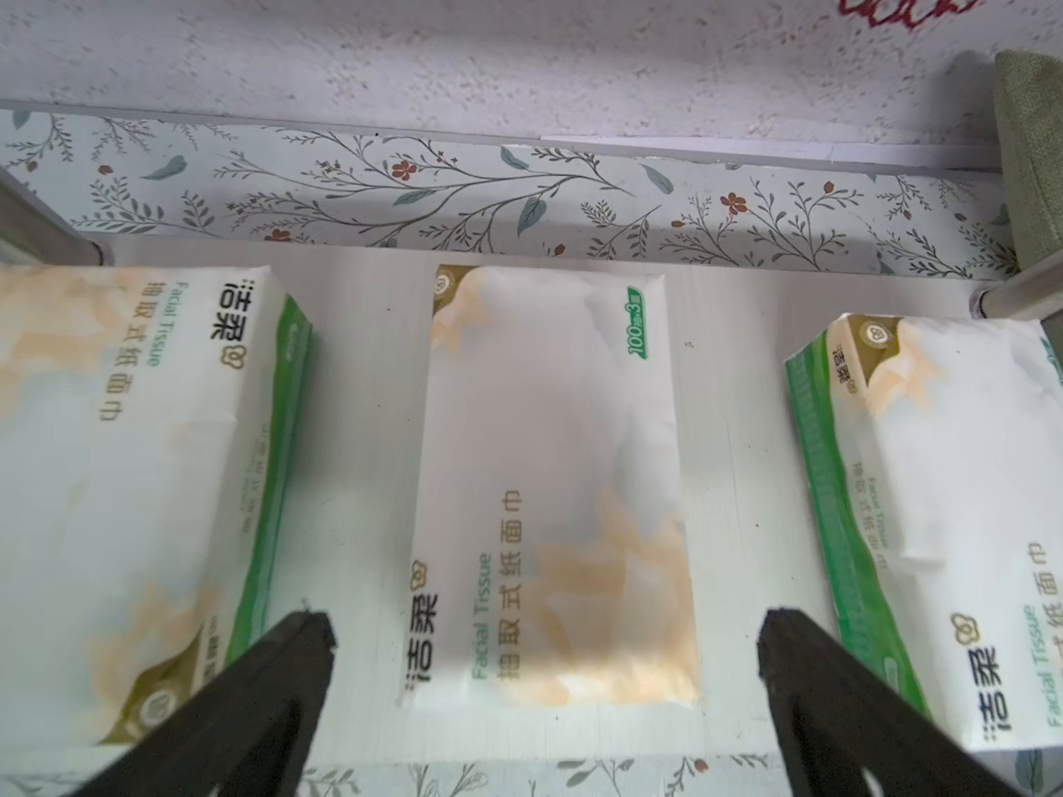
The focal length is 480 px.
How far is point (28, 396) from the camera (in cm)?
14.2
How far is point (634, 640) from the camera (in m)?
0.135
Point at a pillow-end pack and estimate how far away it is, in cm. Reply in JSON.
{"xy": [981, 521], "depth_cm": 15.0}
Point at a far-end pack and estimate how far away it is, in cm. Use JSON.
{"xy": [92, 461], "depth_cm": 13.7}
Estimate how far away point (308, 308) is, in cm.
22.0
